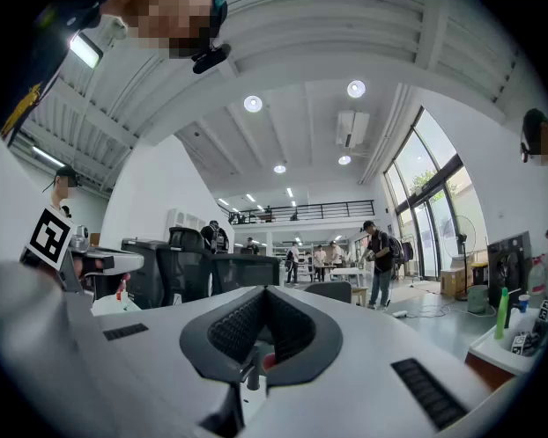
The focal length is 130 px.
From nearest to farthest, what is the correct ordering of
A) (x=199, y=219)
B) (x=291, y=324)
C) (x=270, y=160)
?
1. (x=291, y=324)
2. (x=199, y=219)
3. (x=270, y=160)

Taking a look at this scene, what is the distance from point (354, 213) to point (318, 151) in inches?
118.51

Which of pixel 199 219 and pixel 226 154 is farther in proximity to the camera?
pixel 226 154

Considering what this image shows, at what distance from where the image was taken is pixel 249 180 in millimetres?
6186

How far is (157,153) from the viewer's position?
1934 millimetres

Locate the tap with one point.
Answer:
(247,375)

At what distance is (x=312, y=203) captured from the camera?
5.811 metres

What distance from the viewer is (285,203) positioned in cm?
627.6

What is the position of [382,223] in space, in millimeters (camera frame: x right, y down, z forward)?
(4336, 192, 4494)

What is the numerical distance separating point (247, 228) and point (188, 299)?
5.363 m

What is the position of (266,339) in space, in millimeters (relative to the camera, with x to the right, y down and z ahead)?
(-42, 757, 669)

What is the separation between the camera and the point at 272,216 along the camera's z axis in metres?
6.240

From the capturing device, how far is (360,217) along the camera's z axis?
506.2 centimetres

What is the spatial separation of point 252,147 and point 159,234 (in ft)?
14.221

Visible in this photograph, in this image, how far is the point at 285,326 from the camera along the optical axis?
3.03 inches

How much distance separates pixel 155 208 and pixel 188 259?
1994 millimetres

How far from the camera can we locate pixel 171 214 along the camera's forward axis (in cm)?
230.7

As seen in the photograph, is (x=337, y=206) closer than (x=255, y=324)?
No
